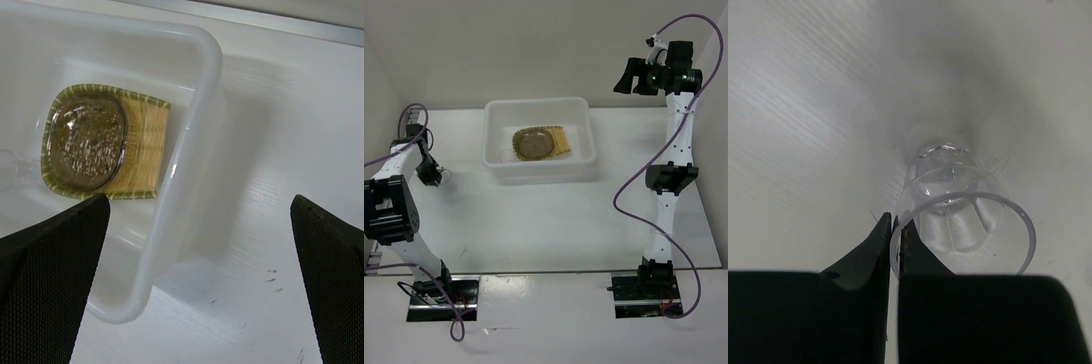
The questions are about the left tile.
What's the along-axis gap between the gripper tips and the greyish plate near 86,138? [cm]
24.8 centimeters.
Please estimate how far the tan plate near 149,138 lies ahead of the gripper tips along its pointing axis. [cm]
22.3 centimeters.
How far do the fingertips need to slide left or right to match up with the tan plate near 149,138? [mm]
79 millimeters left.
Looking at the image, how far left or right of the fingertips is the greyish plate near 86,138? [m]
0.178 meters left.
